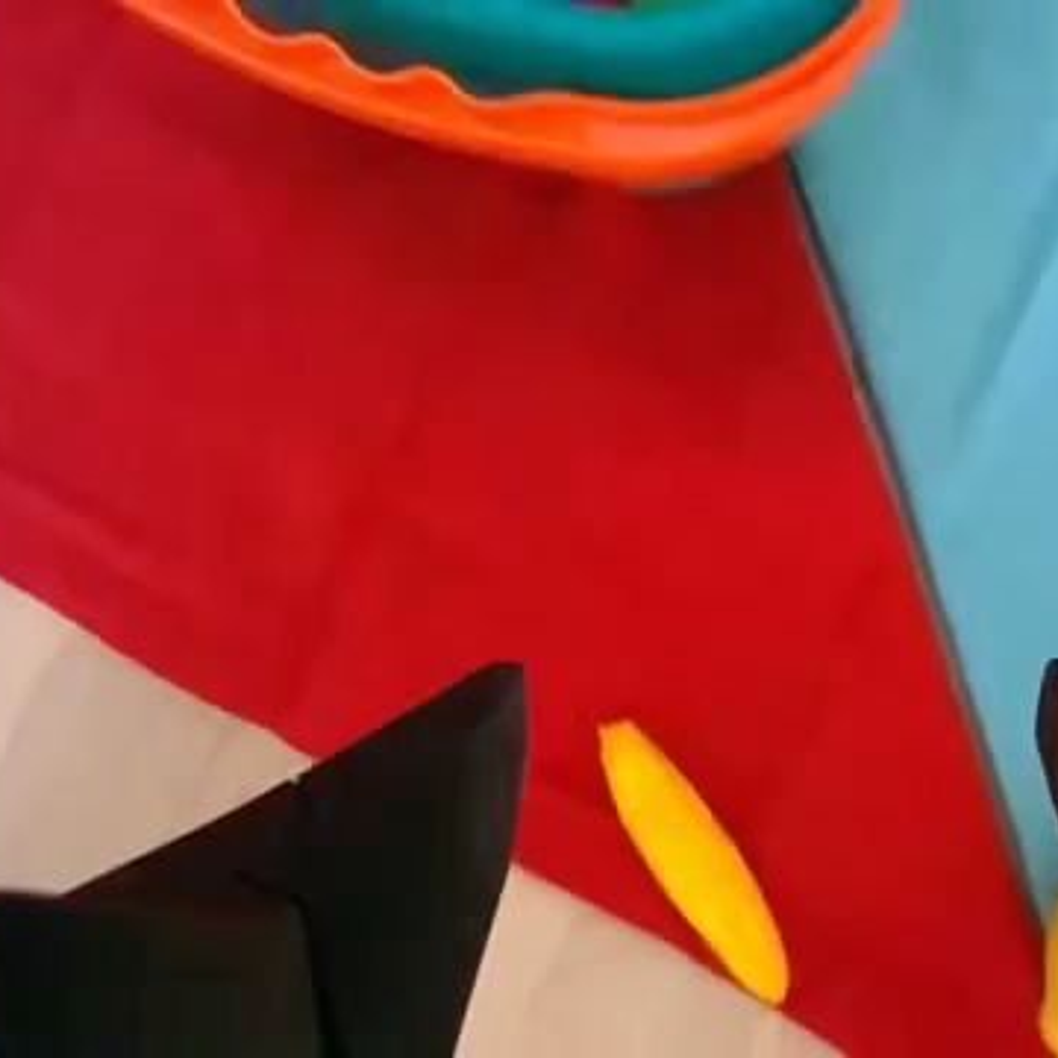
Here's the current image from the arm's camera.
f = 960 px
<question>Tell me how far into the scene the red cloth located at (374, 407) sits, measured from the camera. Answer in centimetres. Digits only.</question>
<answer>22.6</answer>
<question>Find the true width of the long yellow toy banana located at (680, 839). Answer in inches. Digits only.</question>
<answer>0.7</answer>
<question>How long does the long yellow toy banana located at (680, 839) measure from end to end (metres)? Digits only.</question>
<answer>0.069</answer>
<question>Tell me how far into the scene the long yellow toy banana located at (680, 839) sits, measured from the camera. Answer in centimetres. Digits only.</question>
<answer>20.8</answer>
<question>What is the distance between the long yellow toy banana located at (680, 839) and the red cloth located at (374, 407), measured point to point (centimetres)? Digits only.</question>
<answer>12.2</answer>
